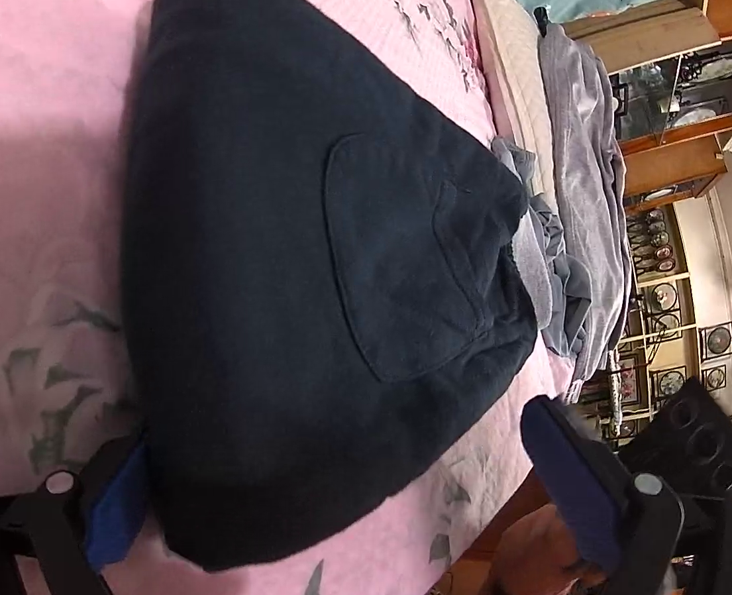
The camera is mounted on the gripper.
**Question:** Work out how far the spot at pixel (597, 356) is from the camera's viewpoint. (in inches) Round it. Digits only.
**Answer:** 23

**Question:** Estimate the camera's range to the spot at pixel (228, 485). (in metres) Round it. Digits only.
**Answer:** 0.08

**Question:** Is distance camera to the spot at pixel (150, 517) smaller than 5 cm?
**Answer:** No

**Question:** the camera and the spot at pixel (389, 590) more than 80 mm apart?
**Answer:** Yes

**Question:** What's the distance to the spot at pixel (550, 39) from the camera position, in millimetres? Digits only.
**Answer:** 582

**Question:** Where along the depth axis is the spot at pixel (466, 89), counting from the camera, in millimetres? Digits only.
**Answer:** 469

